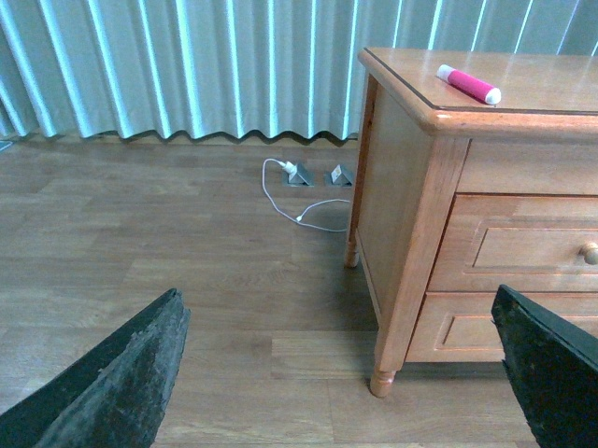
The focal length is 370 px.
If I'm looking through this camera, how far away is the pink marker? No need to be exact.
Approximately 15 inches.
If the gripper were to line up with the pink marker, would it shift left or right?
Pretty sure it's right.
